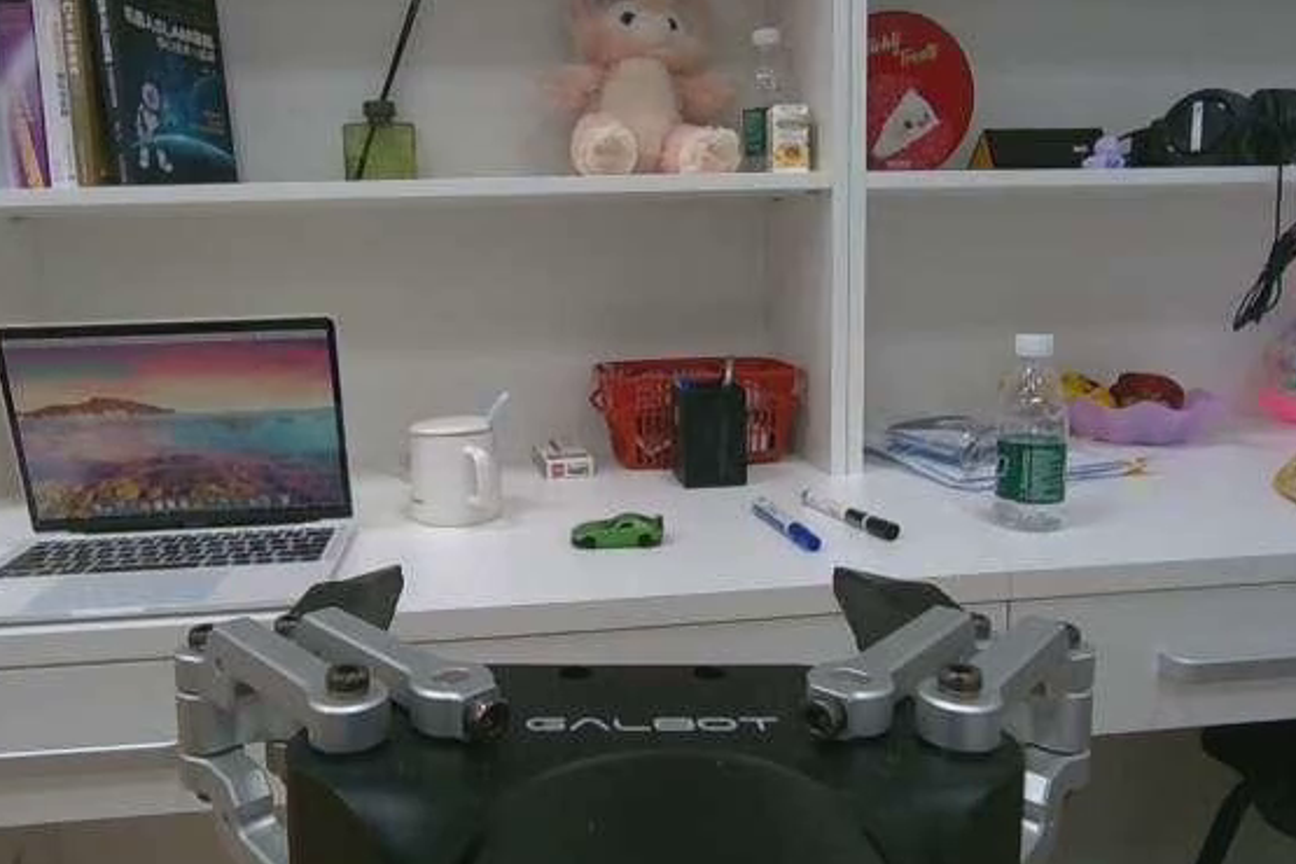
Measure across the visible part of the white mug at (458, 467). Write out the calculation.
Physical size ≈ 10.7 cm
Edges: (458, 416), (458, 526)
Size in the image = 526 - 416 = 110 px
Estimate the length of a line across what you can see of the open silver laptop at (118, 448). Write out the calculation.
Physical size ≈ 21.7 cm
Edges: (112, 324), (127, 616)
Size in the image = √((127 - 112)² + (616 - 324)²) = 292 px
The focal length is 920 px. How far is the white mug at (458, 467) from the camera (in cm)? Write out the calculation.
Depth = focal length · physical size / size in the image = 920 · 10.7 / 110 = 89.5 cm
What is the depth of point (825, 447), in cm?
107.1
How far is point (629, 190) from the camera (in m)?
0.99
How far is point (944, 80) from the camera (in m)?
1.18
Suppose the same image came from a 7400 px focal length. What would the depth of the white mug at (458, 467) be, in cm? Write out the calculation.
Depth = focal length · physical size / size in the image = 7400 · 10.7 / 110 = 719.8 cm
